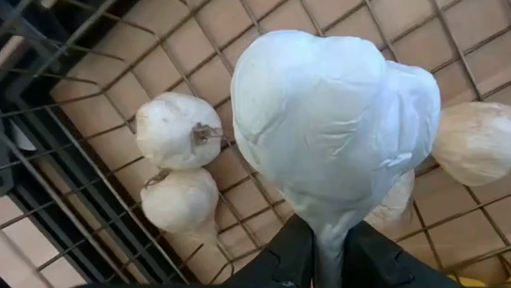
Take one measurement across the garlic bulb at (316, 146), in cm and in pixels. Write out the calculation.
Actual size ≈ 5.2 cm
Endpoints: (230, 90), (388, 193)
Size in the image = sqrt((388 - 230)^2 + (193 - 90)^2) = 189 px
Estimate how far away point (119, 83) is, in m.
0.212
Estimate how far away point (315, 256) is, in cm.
8.8
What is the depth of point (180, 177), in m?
0.187
